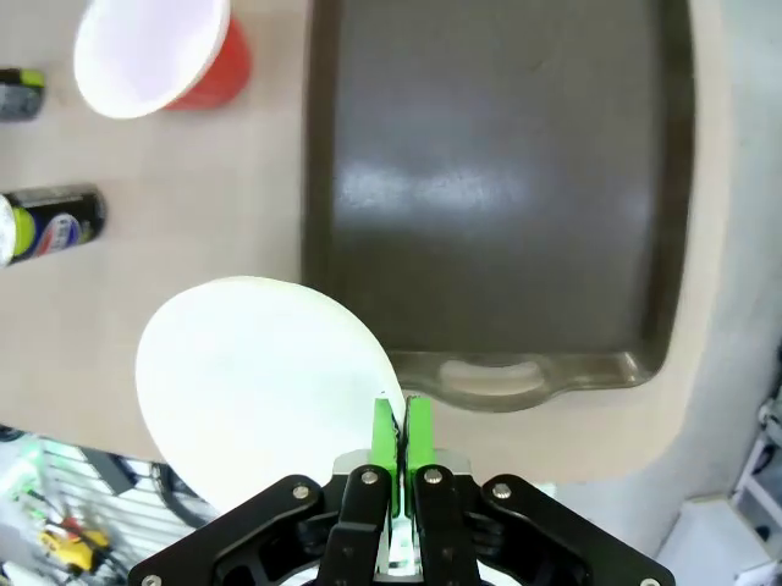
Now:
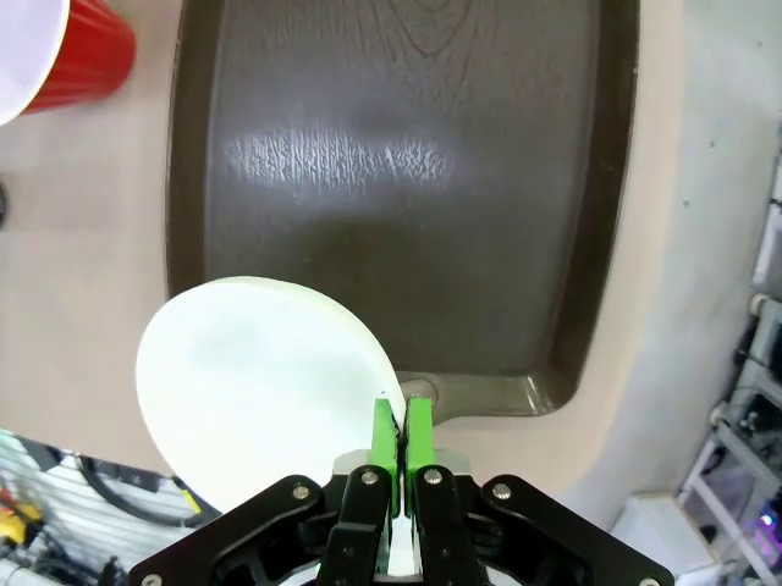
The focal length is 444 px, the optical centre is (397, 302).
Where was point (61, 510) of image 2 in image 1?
[131, 535]
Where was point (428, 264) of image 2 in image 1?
[536, 252]
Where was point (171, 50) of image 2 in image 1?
[287, 64]
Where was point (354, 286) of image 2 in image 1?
[473, 276]
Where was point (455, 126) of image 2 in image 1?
[552, 130]
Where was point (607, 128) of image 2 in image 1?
[674, 127]
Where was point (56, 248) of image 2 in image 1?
[166, 254]
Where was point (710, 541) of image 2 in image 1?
[765, 540]
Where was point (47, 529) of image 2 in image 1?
[114, 555]
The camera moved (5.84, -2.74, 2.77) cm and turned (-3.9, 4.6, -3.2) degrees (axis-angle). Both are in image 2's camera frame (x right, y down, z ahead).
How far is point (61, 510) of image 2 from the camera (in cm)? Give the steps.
Match in image 1: (131, 535)
Lens distortion: too large to triangulate
Estimated depth ≈ 55.5 cm
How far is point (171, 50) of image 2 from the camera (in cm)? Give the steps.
Match in image 1: (287, 64)
Lens distortion: too large to triangulate
Estimated depth ≈ 23.2 cm
